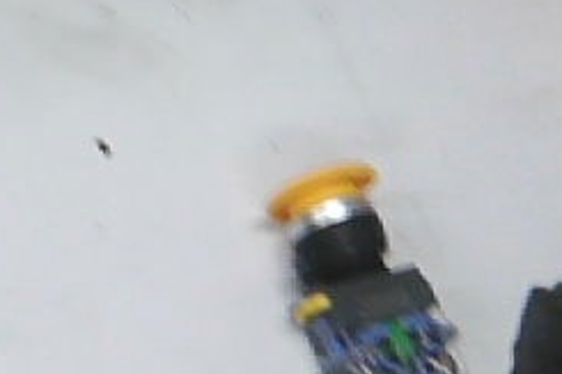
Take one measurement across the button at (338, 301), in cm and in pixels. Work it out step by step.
Actual size ≈ 4.1 cm
Edges: (293, 320), (416, 269)
Size in the image = sqrt((416 - 293)^2 + (320 - 269)^2) = 133 px
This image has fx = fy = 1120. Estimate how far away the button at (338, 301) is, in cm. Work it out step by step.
Depth = focal length * actual size / size in the image = 1120 * 4.1 / 133 = 34.5 cm
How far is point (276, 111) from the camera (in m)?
0.406
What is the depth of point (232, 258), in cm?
37.2
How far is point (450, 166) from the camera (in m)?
0.402
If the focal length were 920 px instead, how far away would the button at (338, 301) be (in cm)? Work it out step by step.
Depth = focal length * actual size / size in the image = 920 * 4.1 / 133 = 28.4 cm
